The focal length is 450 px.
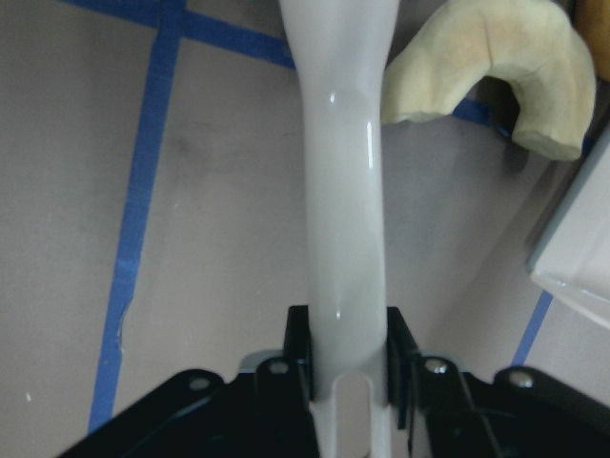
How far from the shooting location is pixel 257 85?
0.622 ft

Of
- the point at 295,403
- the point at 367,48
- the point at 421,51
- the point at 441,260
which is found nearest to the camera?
the point at 295,403

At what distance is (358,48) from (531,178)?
0.151 metres

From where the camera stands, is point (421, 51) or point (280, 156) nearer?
point (421, 51)

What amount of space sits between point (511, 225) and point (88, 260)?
21.5 centimetres

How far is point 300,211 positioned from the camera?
0.213 metres

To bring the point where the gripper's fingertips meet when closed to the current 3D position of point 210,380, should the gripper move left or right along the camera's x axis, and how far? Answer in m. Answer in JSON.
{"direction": "left", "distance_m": 0.036}

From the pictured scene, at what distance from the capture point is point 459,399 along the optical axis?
0.325 feet

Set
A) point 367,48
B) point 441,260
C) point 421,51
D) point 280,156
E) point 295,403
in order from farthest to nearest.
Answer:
point 441,260 > point 280,156 > point 421,51 > point 367,48 > point 295,403

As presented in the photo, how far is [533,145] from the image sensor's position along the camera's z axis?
8.47 inches

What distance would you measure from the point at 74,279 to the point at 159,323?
0.043m

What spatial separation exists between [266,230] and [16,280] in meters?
0.109

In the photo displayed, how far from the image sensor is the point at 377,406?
0.444 ft

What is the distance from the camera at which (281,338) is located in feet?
0.762

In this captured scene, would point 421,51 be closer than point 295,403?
No

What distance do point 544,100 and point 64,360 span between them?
24.9 cm

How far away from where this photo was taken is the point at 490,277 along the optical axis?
254 millimetres

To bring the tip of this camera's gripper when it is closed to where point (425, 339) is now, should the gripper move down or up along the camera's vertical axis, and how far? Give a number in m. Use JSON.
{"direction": "down", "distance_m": 0.026}

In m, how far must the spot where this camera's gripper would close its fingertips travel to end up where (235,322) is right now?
0.081

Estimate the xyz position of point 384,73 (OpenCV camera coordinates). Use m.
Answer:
(0.030, -0.065, 0.189)

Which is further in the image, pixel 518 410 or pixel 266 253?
pixel 266 253

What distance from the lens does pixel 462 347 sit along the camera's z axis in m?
0.266

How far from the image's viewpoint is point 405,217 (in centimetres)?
22.8

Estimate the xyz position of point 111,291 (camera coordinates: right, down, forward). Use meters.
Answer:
(-0.091, 0.029, 0.202)

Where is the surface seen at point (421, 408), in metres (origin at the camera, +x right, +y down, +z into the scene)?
(0.024, 0.039, 0.097)

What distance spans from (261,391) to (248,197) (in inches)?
4.53

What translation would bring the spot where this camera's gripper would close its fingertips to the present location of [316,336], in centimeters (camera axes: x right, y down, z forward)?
(-1.0, -0.5, -2.1)
